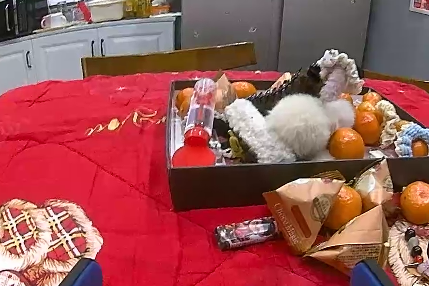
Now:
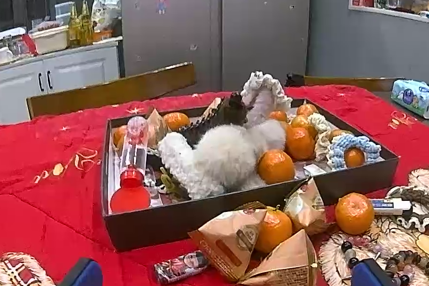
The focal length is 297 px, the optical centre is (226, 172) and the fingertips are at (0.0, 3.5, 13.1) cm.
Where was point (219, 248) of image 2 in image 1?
[294, 214]
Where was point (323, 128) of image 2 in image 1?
[392, 115]
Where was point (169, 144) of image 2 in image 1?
[239, 109]
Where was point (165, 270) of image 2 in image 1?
[228, 233]
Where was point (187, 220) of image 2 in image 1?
[256, 185]
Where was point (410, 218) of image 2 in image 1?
out of view
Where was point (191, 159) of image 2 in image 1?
[263, 125]
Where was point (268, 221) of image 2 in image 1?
[342, 195]
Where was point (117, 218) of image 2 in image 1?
[183, 172]
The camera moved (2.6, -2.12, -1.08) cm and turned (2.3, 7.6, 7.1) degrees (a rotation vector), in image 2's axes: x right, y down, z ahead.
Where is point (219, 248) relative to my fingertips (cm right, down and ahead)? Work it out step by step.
Match in image 1: (294, 214)
Lens distortion: small
Without the rotation = (294, 214) rotated by (-2.3, -7.6, -7.1) degrees = (259, 219)
Parallax in x = 259 - 219 = 40 px
Pixels from centre = 259 - 226 = 33 px
Depth = (focal length * move right - pixels from centre * move ahead) / parallax = (297 * 2.6 - 33 * (-1.08)) / 40 = (772.2 - (-35.64)) / 40 = 807.84 / 40 = 20.2 cm
Right of the camera = (x - centre x) * depth / focal length = (219 - 226) * 20.2 / 297 = -0.5 cm
Down from the camera = (y - centre y) * depth / focal length = (248 - 172) * 20.2 / 297 = 5.2 cm
Offset = (right, down, depth) - fingertips = (-0.5, 5.2, 20.2) - (0.0, 3.5, 13.1) = (-0.5, 1.7, 7.1) cm
Would the fingertips close on that exact spot? no
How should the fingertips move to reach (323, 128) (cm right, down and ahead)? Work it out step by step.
Match in image 1: (392, 115)
Lens distortion: too large to triangulate
Depth ≈ 32.9 cm
Right of the camera ≈ 11.2 cm
Down from the camera ≈ -5.1 cm
Offset = (right, down, depth) - fingertips = (11.2, -5.1, 32.9) - (0.0, 3.5, 13.1) = (11.2, -8.6, 19.8) cm
Would the fingertips close on that exact spot? no
